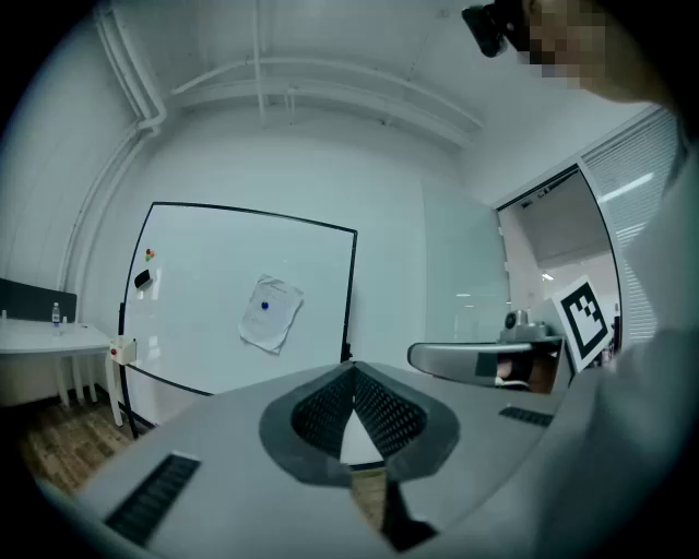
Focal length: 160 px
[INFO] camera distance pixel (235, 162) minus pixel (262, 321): 41.9 centimetres
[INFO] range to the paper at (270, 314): 65.3 centimetres
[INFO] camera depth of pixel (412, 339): 113.3 centimetres
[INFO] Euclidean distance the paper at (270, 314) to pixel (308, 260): 29.2 centimetres
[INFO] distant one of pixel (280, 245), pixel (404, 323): pixel (404, 323)
